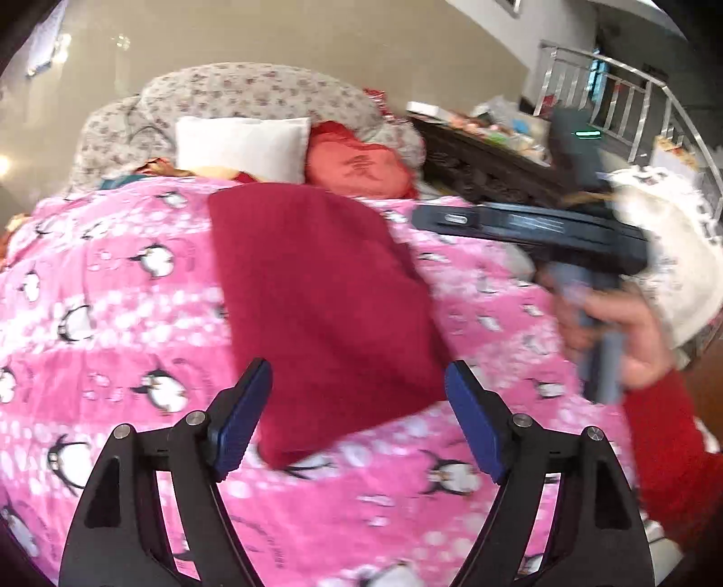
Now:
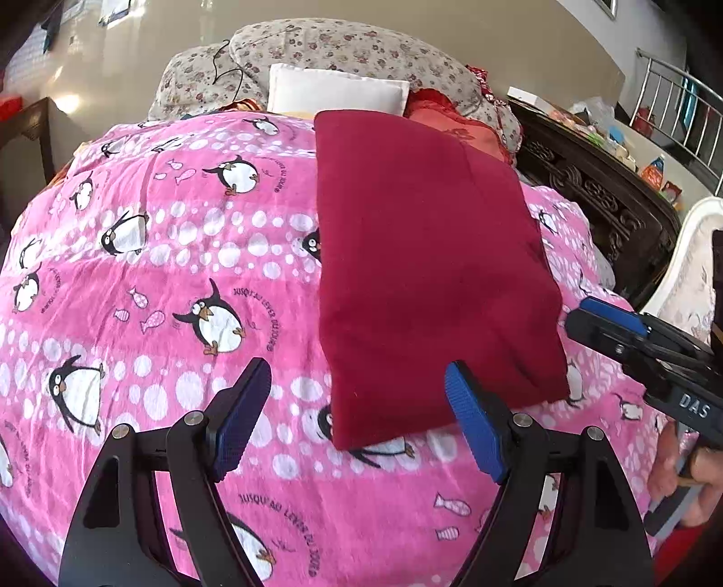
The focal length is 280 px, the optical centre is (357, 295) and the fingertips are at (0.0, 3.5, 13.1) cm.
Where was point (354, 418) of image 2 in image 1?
[282, 443]
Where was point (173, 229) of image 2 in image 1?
[114, 315]
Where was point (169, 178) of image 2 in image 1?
[102, 269]
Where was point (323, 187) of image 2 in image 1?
[219, 270]
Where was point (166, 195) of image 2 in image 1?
[102, 286]
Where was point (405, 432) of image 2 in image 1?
[324, 448]
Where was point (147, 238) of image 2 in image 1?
[95, 325]
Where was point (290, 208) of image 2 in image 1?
[203, 284]
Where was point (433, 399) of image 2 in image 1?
[344, 419]
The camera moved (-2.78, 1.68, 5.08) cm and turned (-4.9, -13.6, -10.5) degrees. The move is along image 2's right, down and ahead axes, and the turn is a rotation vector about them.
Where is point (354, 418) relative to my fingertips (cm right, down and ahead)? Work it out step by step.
In image 1: (282, 443)
Lens distortion: too large to triangulate
Depth by eye ≈ 14.2 cm
Right of the camera ≈ -0.1 cm
Down from the camera ≈ 6.7 cm
Offset = (right, down, depth) - fingertips = (-0.1, 6.7, 14.2) - (0.0, 3.5, 13.1) = (-0.1, 3.2, 1.1) cm
If I closed now, would that point be between the fingertips? no
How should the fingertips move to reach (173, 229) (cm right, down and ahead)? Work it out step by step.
In image 1: (114, 315)
Lens distortion: too large to triangulate
Depth by eye ≈ 19.0 cm
Right of the camera ≈ -15.2 cm
Down from the camera ≈ -5.5 cm
Offset = (right, down, depth) - fingertips = (-15.2, -5.5, 19.0) - (0.0, 3.5, 13.1) = (-15.2, -9.0, 5.9) cm
If I closed now, would that point be between the fingertips? no
